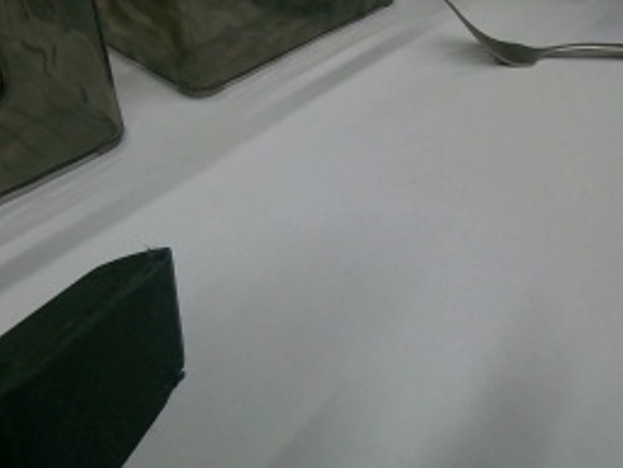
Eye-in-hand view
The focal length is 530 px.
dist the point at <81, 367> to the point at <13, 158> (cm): 13
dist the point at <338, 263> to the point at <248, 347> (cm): 4
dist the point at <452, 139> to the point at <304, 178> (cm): 7
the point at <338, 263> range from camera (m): 0.17
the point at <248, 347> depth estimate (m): 0.15
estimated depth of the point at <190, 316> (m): 0.16
